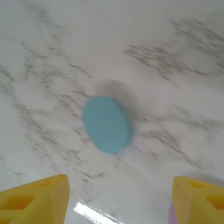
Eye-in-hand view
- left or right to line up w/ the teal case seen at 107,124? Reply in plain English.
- left
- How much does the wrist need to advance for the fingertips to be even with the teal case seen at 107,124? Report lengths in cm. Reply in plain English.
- I'd say 8.7cm.
